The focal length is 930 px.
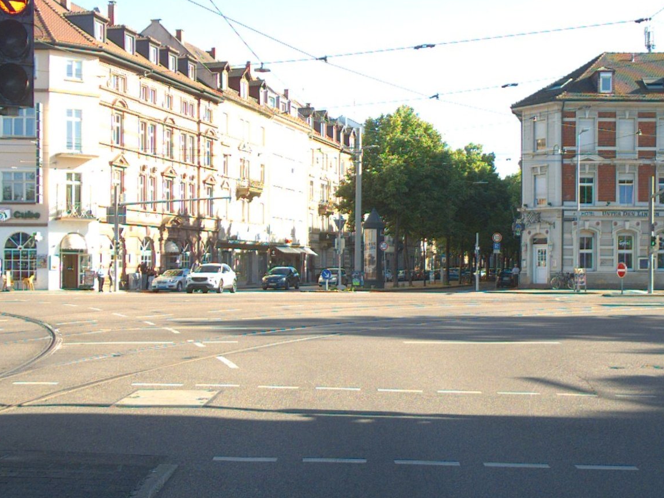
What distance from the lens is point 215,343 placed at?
631 inches

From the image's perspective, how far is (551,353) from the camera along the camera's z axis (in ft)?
48.9

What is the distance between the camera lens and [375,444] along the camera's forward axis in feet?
24.7

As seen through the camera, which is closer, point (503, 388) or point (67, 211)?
point (503, 388)

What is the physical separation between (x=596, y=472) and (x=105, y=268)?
2043 inches

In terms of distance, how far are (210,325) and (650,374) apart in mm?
10484

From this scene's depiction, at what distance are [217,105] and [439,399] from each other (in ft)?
226

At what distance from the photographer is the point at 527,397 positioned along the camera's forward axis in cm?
1021

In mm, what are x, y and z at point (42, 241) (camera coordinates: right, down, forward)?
(-17747, -436, 57827)

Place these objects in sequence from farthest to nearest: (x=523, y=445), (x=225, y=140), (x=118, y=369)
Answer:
(x=225, y=140), (x=118, y=369), (x=523, y=445)

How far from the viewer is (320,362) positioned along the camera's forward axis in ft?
43.4

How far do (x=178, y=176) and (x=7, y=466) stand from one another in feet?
212

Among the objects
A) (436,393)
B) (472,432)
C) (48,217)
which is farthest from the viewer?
(48,217)

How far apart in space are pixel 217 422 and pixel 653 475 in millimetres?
3809

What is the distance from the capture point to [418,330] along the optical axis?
1910 cm

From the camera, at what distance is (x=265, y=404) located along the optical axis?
945 centimetres

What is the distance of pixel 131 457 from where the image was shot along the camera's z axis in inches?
272

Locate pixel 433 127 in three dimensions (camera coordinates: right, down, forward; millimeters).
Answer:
(7710, -8826, 70697)

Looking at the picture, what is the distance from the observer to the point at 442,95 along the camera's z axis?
76.9ft

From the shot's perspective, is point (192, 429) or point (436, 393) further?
point (436, 393)

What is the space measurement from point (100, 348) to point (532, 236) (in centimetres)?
4684

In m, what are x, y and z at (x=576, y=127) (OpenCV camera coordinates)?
(15.16, -7.19, 57.42)

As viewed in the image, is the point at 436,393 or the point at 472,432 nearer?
the point at 472,432
